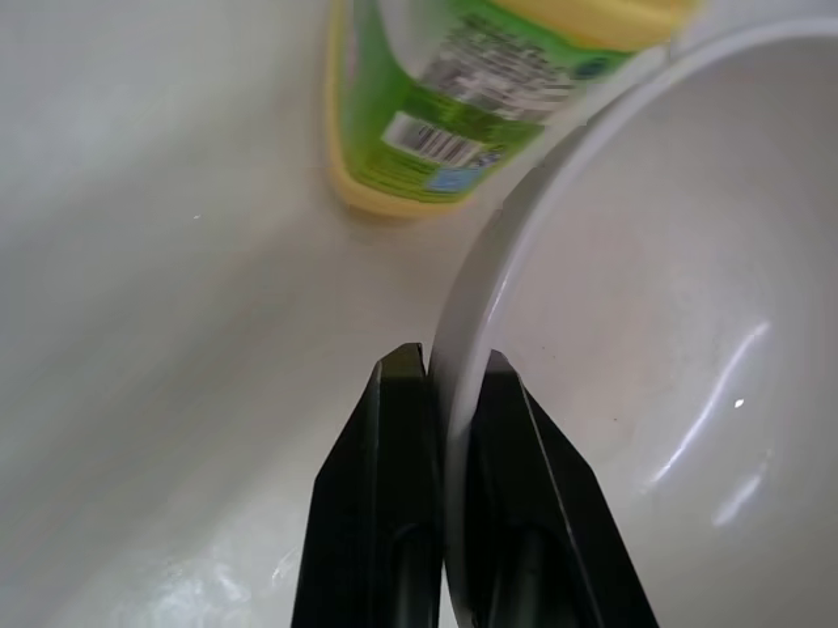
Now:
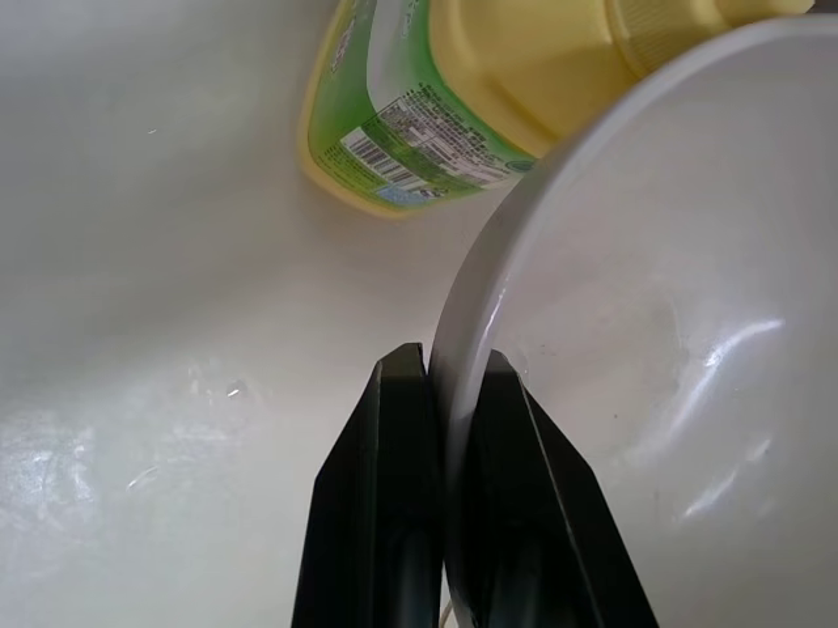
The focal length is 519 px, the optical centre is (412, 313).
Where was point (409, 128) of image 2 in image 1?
[455, 80]
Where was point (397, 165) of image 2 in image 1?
[448, 137]
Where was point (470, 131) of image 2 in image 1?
[526, 48]
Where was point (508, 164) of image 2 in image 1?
[573, 75]
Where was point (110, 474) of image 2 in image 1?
[252, 574]
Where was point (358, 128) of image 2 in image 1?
[397, 113]
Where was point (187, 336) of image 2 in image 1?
[285, 405]
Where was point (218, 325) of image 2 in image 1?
[310, 384]
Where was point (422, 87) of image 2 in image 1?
[464, 19]
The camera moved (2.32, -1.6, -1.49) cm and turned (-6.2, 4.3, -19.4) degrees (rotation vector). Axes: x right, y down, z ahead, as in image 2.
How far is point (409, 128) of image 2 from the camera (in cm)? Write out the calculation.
Match in image 1: (455, 80)
Lens distortion: small
With the camera's turn undone = (455, 80) rotated by (6.2, -4.3, 19.4) degrees = (506, 35)
Shift in x = 506 - 409 = 97 px
Pixels from centre = 506 - 412 = 94 px
Depth = (focal length * move right - pixels from centre * move ahead) / shift = (519 * 2.32 - 94 * (-1.49)) / 97 = (1204.08 - (-140.06)) / 97 = 1344.14 / 97 = 13.9 cm
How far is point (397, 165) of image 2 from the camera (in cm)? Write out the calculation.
Match in image 1: (448, 137)
Lens distortion: small
With the camera's turn undone = (448, 137) rotated by (6.2, -4.3, 19.4) degrees = (478, 91)
Shift in x = 478 - 397 = 81 px
Pixels from centre = 478 - 412 = 66 px
Depth = (focal length * move right - pixels from centre * move ahead) / shift = (519 * 2.32 - 66 * (-1.49)) / 81 = (1204.08 - (-98.34)) / 81 = 1302.42 / 81 = 16.1 cm
